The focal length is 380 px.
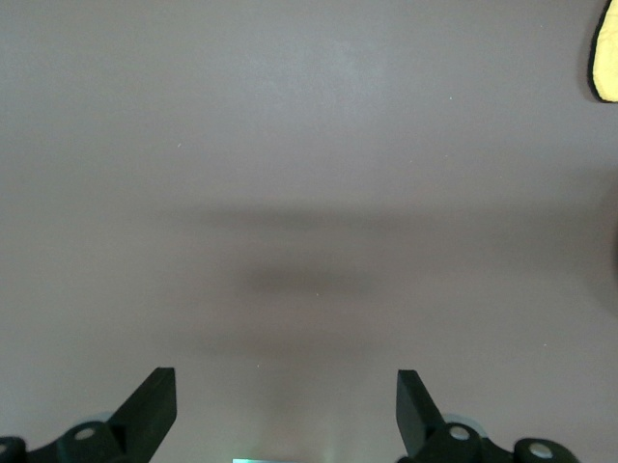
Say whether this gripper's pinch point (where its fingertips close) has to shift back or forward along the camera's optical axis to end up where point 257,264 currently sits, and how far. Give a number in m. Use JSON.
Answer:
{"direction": "forward", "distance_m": 0.388}

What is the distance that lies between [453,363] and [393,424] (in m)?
0.150

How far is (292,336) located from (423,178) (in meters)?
0.308

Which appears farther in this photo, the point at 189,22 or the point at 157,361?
the point at 157,361

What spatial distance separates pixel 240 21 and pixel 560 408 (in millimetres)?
768

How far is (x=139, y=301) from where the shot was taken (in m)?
0.573

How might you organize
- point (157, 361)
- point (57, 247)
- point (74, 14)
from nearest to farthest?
point (74, 14) < point (57, 247) < point (157, 361)

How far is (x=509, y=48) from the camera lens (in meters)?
0.475

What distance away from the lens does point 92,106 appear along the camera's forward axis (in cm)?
49.9

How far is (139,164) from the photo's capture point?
519 millimetres

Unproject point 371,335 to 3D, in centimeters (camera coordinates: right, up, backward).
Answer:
(9.3, -15.5, -58.4)

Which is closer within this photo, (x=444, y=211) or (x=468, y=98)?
(x=468, y=98)

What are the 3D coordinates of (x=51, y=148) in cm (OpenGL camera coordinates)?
(-36.1, 12.2, -51.4)

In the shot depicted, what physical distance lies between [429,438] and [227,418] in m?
0.603

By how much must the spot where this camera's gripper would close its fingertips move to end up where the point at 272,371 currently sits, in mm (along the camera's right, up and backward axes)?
(-53, -158, -439)

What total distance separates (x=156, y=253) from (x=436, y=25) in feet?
1.613

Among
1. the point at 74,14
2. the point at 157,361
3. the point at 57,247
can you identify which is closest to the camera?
the point at 74,14

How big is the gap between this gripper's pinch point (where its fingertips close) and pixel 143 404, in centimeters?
6.2

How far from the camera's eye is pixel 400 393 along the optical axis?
0.503 ft

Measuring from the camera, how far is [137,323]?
1.915 feet

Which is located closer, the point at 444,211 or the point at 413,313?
the point at 444,211

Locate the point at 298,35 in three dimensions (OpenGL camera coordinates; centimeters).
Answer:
(-1.7, 25.5, -47.3)

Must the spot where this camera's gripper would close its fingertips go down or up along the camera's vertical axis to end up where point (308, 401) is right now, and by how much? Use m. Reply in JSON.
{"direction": "down", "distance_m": 0.214}

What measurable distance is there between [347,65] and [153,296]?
1.430 feet

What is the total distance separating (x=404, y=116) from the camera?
0.498 m

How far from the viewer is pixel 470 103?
1.618 ft

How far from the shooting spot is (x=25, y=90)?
0.495 metres
